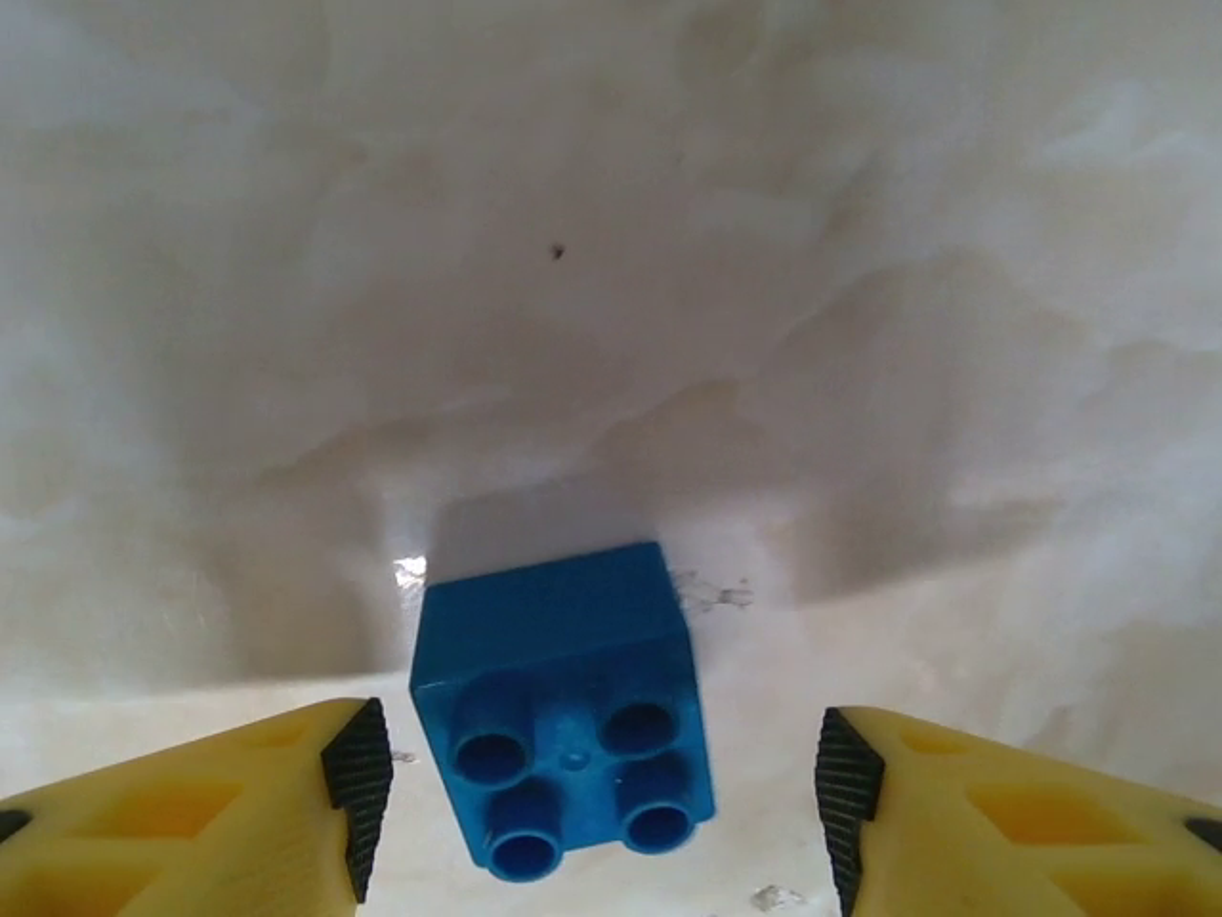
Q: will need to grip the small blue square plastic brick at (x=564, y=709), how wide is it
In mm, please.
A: Approx. 31 mm.
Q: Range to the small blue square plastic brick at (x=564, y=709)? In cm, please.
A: Approx. 8 cm.
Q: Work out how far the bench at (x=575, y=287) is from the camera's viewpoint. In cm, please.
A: Approx. 8 cm.
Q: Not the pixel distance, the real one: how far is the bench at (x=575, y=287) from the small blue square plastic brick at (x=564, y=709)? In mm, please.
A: Approx. 47 mm.
